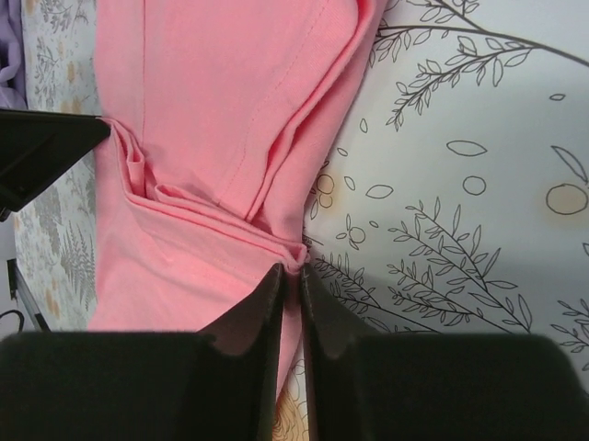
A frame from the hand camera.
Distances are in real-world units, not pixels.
Point (165, 73) lies at a distance from point (131, 205) of about 8 centimetres.
The real-world distance between point (398, 424) and point (421, 175) is approximately 10 centimetres.
The direct distance between point (519, 322) and point (293, 395) works out to 11 centimetres.
The camera is separated from point (421, 175) by 12 centimetres.
Checking point (131, 205) against point (398, 424), the one with less depth is point (398, 424).
The z-distance from the camera to point (374, 253) is 13 centimetres.
Of point (165, 73) and point (519, 322), the lower depth value goes to point (519, 322).
